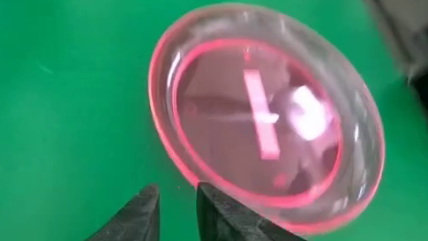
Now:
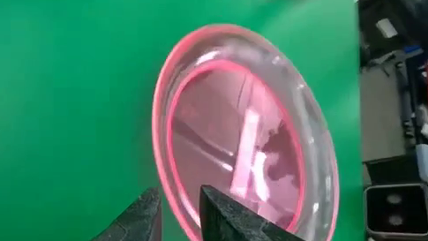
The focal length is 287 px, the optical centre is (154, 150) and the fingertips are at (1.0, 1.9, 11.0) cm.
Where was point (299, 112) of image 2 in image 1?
[298, 51]
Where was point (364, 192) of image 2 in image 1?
[409, 82]
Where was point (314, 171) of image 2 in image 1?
[340, 95]
